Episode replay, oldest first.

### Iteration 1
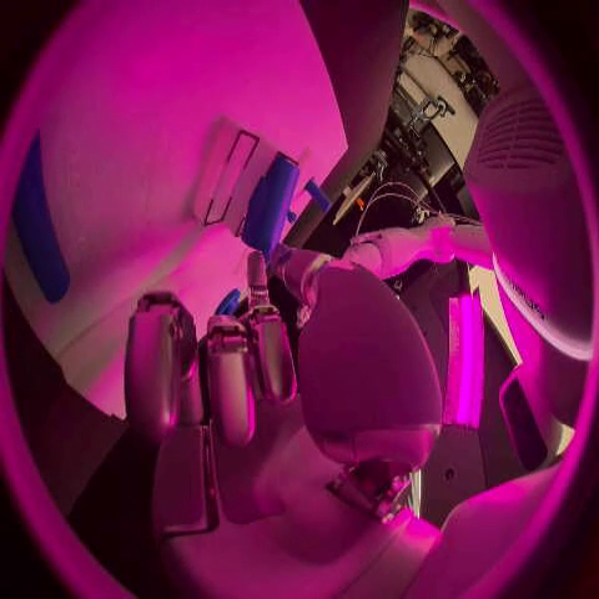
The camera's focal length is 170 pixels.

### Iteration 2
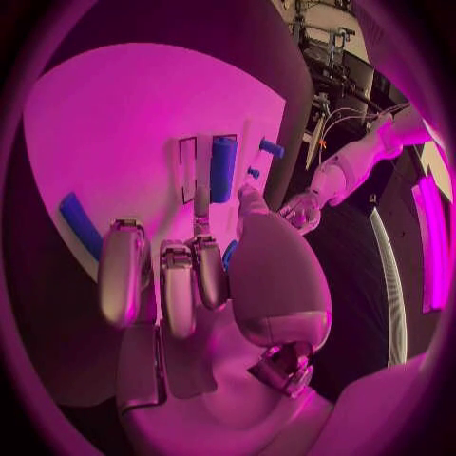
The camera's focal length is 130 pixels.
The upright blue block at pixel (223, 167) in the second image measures 2.5 centimeters across.
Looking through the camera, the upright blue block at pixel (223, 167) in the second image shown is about 13.0 centimeters away.
